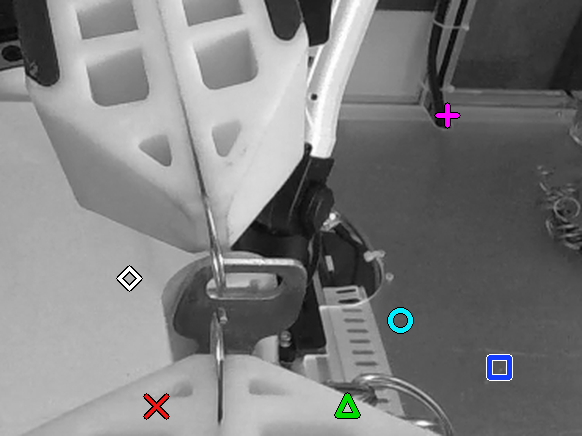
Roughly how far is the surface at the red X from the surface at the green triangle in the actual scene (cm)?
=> That's roughly 2.3 centimeters.
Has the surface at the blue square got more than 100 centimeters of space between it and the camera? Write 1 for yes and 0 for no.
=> 0
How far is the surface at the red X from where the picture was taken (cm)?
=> It's roughly 7.6 centimeters from the lens.
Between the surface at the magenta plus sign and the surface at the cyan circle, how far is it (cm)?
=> approx 36.6 centimeters
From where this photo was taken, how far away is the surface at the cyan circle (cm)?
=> 56.1 centimeters from the camera.
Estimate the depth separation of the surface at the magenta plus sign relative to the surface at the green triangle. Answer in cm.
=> The gap is 75.2 centimeters.
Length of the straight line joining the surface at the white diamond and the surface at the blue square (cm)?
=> Roughly 32.1 centimeters in a straight line.
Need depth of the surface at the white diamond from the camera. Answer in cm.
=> It's 55.3 centimeters away.
